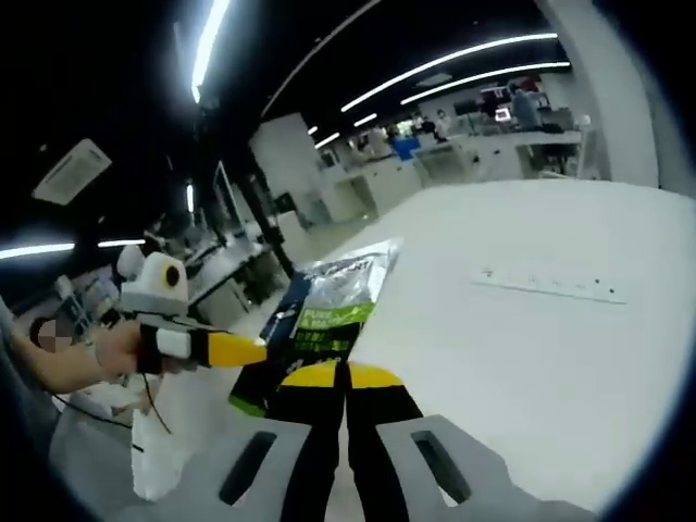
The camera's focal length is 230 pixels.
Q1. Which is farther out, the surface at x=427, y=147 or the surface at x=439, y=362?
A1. the surface at x=427, y=147

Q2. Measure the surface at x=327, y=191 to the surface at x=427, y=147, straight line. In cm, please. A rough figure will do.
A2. 213 centimeters

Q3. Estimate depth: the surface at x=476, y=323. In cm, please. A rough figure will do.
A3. 26 centimeters

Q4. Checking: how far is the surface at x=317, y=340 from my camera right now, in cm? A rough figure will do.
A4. 16 centimeters

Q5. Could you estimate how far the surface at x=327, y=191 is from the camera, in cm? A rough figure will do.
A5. 353 centimeters

